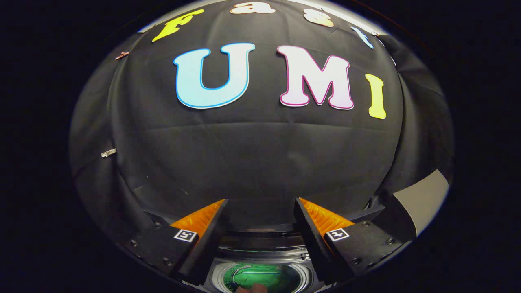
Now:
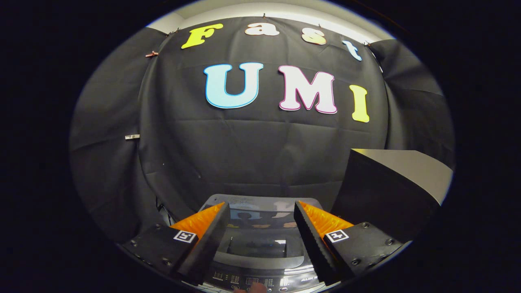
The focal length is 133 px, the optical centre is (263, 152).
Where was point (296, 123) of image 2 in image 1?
[303, 124]
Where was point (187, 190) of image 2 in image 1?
[177, 206]
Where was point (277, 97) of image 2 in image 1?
[276, 89]
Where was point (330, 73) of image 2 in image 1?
[344, 58]
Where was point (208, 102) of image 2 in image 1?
[180, 102]
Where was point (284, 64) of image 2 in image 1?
[284, 43]
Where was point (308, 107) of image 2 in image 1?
[320, 101]
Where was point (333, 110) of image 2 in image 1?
[350, 105]
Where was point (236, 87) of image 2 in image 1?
[217, 77]
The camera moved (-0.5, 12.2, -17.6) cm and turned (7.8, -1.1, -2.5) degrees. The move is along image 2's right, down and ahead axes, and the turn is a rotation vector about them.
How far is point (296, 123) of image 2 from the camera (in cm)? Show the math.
In image 1: (303, 124)
Lens distortion: too large to triangulate
Estimated depth ≈ 67.6 cm
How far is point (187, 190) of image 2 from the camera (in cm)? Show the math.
In image 1: (177, 206)
Lens distortion: too large to triangulate
Estimated depth ≈ 70.3 cm
